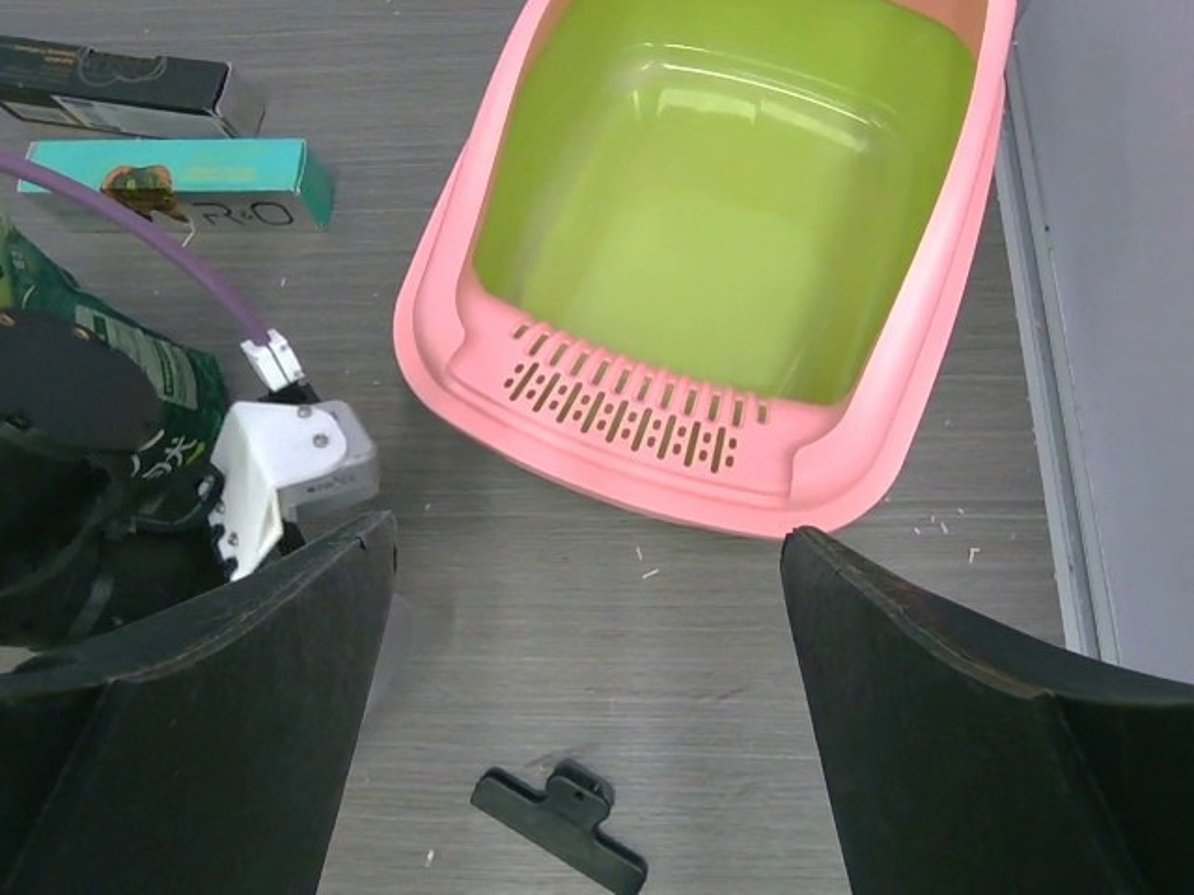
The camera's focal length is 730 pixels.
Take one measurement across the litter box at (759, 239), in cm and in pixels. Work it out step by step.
Physical size ≈ 26.7 cm
Endpoints: (455, 164), (962, 290)
Size in pixels = √((962 − 455)² + (290 − 164)²) = 522 px
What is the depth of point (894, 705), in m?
0.094
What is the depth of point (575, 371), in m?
0.376
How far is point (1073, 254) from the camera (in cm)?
49.1
